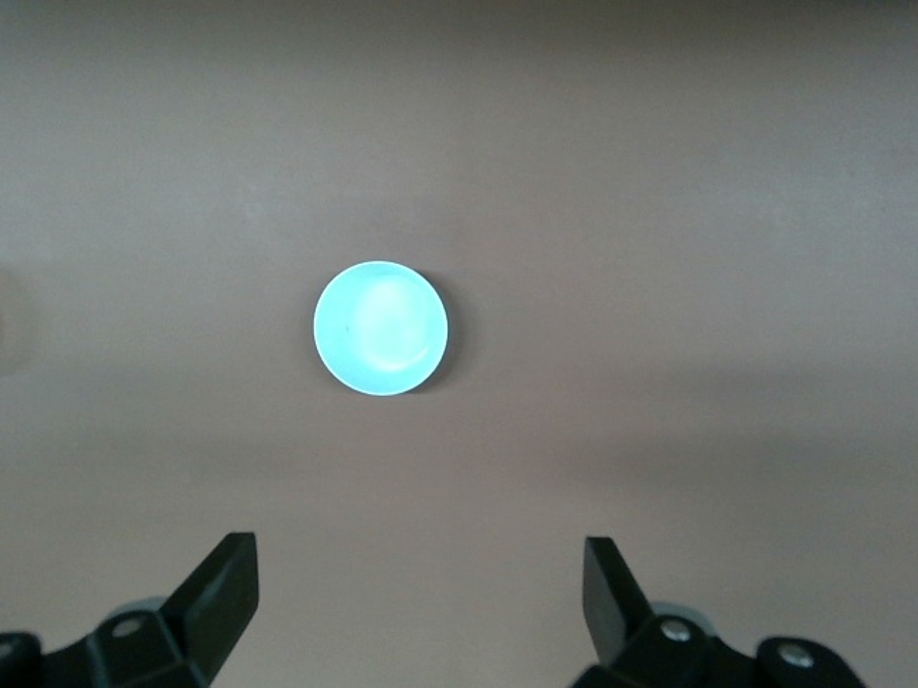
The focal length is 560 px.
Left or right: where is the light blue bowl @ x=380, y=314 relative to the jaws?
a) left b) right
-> a
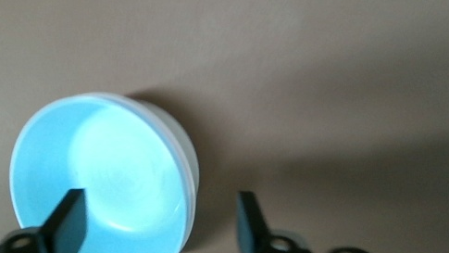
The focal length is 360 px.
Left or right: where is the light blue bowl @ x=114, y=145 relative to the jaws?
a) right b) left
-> b
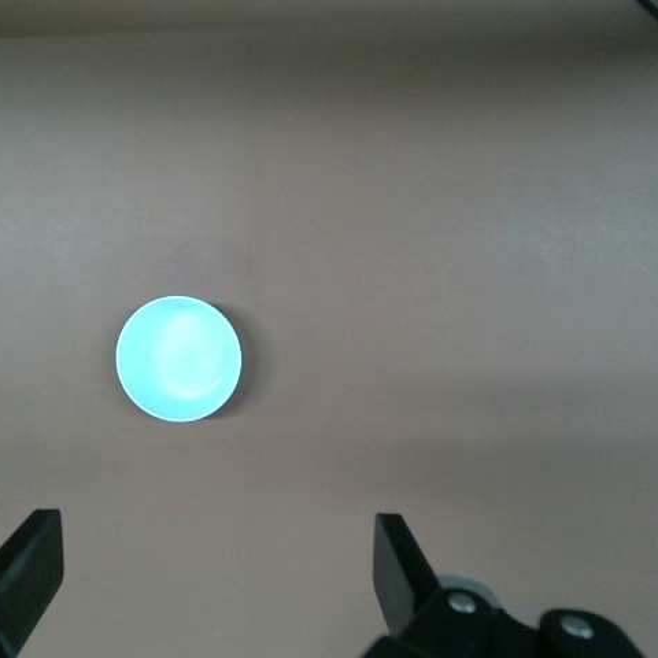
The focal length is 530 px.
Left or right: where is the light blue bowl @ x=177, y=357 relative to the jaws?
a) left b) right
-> a
